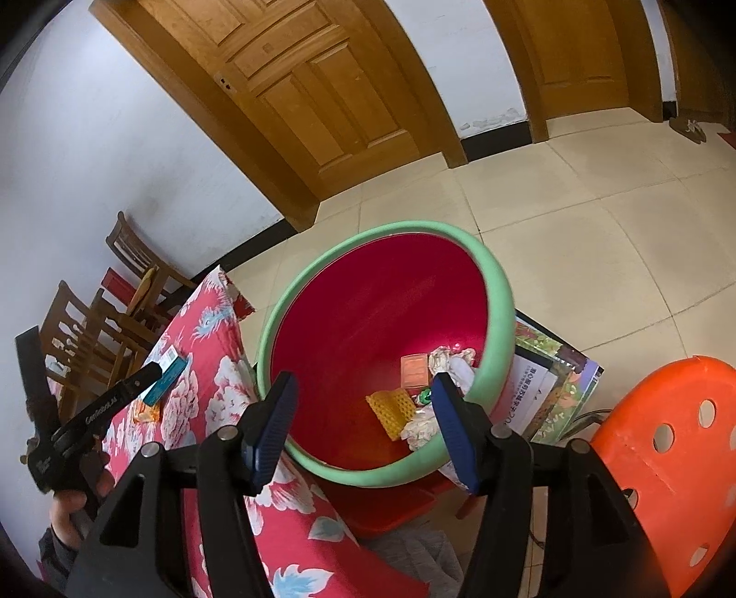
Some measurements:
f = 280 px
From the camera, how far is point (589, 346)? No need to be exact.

Point (589, 346) sits 54cm from the camera.

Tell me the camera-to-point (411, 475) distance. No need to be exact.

The z-distance from the camera to point (411, 475) is 15cm.

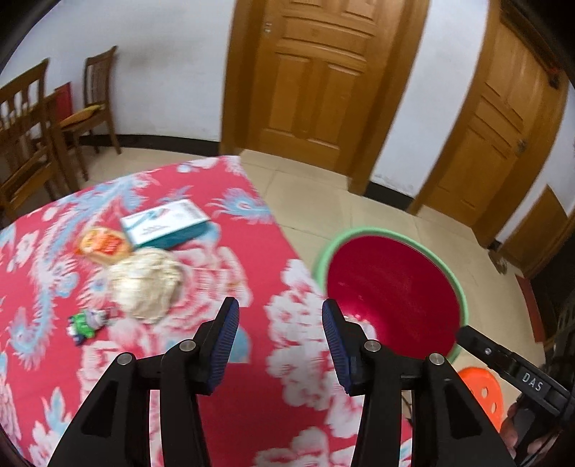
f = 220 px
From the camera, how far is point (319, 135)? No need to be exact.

Point (319, 135) sits 136cm from the camera.

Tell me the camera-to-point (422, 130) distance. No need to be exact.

The z-distance from the camera to point (422, 130) is 96cm.

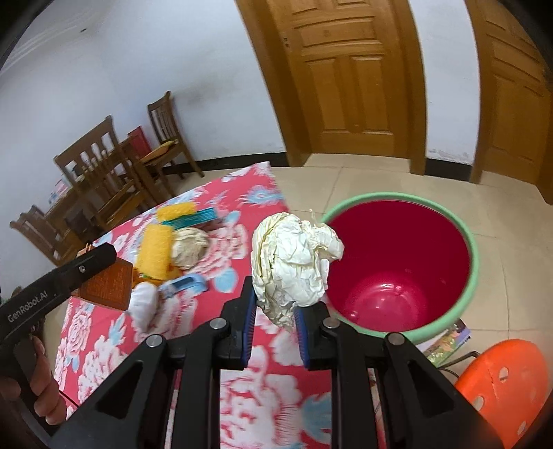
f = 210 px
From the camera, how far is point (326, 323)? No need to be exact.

Point (326, 323) sits 8cm from the camera.

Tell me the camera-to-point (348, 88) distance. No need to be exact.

The z-distance from the camera to point (348, 88) is 114cm.

